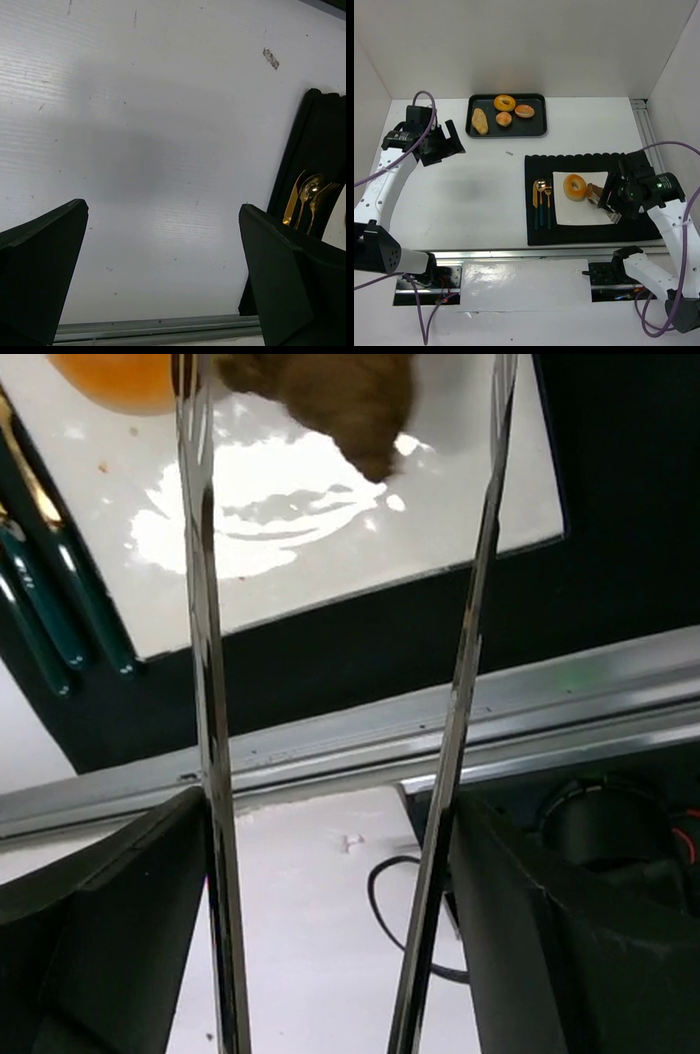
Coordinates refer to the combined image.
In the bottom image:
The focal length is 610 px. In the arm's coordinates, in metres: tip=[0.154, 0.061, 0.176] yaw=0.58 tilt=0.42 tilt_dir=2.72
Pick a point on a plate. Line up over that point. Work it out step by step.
Plate: pixel (354, 526)
Spot straight below the gripper: (421, 601)
Offset right in the picture: about -0.029 m
Offset up in the picture: about 0.034 m
Picture right, in the arm's axes = (cos(yaw), sin(yaw)) = (cos(0.58), sin(0.58)) = (0.836, 0.548)
Picture up, in the arm's axes = (-sin(yaw), cos(yaw)) = (-0.548, 0.836)
Move = offset right * picture right + offset up * picture up = -0.029 * (0.836, 0.548) + 0.034 * (-0.548, 0.836) = (-0.043, 0.013) m
New position = tip + move = (0.154, 0.061) + (-0.043, 0.013) = (0.111, 0.074) m
Length of the move = sqrt((-0.043)^2 + 0.013^2) = 0.045 m
Lined up to begin with (within 0.02 m)? 0.045 >= 0.02, so no
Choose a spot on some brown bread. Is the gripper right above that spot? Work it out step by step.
Brown bread: pixel (339, 393)
Spot straight below the gripper: (421, 601)
Offset right in the picture: about -0.032 m
Offset up in the picture: about 0.084 m
Picture right, in the arm's axes = (cos(yaw), sin(yaw)) = (cos(0.58), sin(0.58)) = (0.836, 0.548)
Picture up, in the arm's axes = (-sin(yaw), cos(yaw)) = (-0.548, 0.836)
Move = offset right * picture right + offset up * picture up = -0.032 * (0.836, 0.548) + 0.084 * (-0.548, 0.836) = (-0.073, 0.053) m
New position = tip + move = (0.154, 0.061) + (-0.073, 0.053) = (0.081, 0.114) m
Length of the move = sqrt((-0.073)^2 + 0.053^2) = 0.090 m
Lined up (within 0.02 m)? 0.090 >= 0.02, so no
